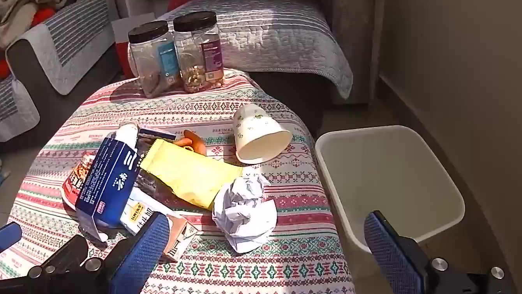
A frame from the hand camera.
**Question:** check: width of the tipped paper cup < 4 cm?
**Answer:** no

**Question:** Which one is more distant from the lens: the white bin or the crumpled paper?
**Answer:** the white bin

